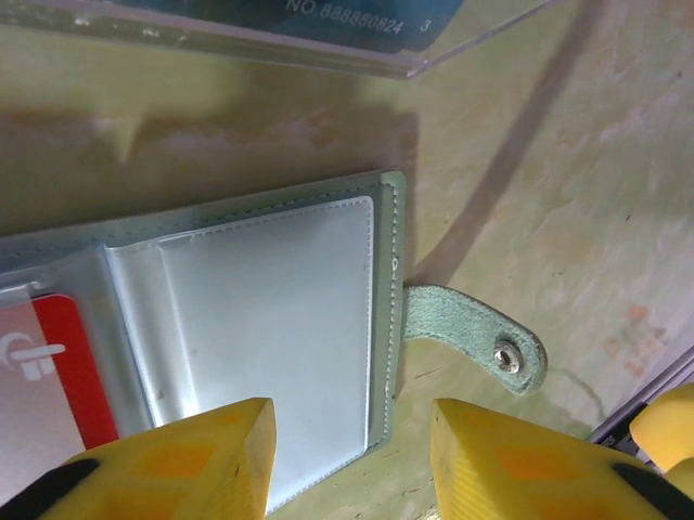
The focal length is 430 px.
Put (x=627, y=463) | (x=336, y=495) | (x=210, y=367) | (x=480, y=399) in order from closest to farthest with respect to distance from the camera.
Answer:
(x=627, y=463) → (x=210, y=367) → (x=336, y=495) → (x=480, y=399)

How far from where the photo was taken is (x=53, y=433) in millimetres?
83

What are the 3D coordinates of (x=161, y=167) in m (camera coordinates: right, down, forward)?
(-0.038, -0.019, 0.086)

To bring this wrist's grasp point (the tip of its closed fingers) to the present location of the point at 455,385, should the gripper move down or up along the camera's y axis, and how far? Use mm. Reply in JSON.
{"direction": "down", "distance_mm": 26}

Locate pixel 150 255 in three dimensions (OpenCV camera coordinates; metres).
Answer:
(-0.039, -0.001, 0.083)

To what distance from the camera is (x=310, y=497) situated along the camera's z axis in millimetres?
156

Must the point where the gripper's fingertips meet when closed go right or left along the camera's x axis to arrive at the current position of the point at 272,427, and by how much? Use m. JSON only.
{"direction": "left", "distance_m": 0.017}

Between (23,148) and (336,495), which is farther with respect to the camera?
(336,495)

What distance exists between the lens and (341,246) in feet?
0.362

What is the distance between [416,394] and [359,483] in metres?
0.043

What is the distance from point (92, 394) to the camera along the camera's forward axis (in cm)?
8.5

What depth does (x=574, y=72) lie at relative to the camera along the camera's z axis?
6.11 inches

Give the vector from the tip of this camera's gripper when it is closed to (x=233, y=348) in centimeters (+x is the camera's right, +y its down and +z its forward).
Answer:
(-2.8, -0.8, 0.7)

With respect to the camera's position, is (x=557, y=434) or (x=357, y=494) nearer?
(x=557, y=434)

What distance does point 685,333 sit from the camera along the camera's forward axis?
1.362 ft

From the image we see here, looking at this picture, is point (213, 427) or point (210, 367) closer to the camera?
point (213, 427)

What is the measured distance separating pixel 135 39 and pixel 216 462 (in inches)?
2.90

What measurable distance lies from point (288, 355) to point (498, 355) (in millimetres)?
62

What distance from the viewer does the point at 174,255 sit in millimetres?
86

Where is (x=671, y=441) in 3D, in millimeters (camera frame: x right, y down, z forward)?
(76, 43, 99)

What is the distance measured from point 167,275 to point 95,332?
0.66 inches

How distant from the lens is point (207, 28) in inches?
3.13

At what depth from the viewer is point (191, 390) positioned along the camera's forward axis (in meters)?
0.099

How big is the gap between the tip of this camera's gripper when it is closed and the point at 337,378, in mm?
33

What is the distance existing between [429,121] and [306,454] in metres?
0.107

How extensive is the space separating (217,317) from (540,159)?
0.438 feet

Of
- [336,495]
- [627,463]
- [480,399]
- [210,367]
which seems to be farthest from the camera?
[480,399]
